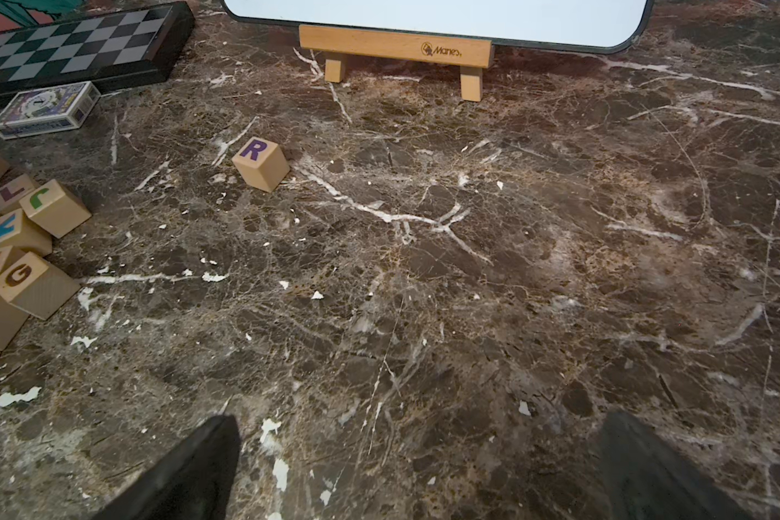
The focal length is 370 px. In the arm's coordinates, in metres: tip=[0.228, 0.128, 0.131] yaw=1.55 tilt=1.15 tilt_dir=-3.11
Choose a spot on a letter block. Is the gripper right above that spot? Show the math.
Letter block: pixel (262, 164)
Going straight down, the gripper lands at: (439, 488)
Error right in the picture ~ -0.139 m
Error up in the picture ~ 0.207 m
Picture right, in the arm's axes = (cos(yaw), sin(yaw)) = (cos(1.55), sin(1.55)) = (0.021, 1.000)
Picture up, in the arm's axes = (-sin(yaw), cos(yaw)) = (-1.000, 0.021)
Move = error right * picture right + error up * picture up = -0.139 * (0.021, 1.000) + 0.207 * (-1.000, 0.021) = (-0.210, -0.135) m
Target = tip + move = (0.228, 0.128) + (-0.210, -0.135) = (0.018, -0.007) m
Length of the move = sqrt((-0.210)**2 + (-0.135)**2) = 0.250 m
Lined up (within 0.02 m)? 0.250 >= 0.02, so no
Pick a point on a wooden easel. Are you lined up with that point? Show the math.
Wooden easel: pixel (464, 52)
Going straight down, the gripper lands at: (439, 488)
Error right in the picture ~ 0.035 m
Error up in the picture ~ 0.292 m
Picture right, in the arm's axes = (cos(yaw), sin(yaw)) = (cos(1.55), sin(1.55)) = (0.021, 1.000)
Picture up, in the arm's axes = (-sin(yaw), cos(yaw)) = (-1.000, 0.021)
Move = error right * picture right + error up * picture up = 0.035 * (0.021, 1.000) + 0.292 * (-1.000, 0.021) = (-0.291, 0.041) m
Target = tip + move = (0.228, 0.128) + (-0.291, 0.041) = (-0.063, 0.169) m
Length of the move = sqrt((-0.291)**2 + 0.041**2) = 0.294 m
Lined up (within 0.02 m)? 0.294 >= 0.02, so no
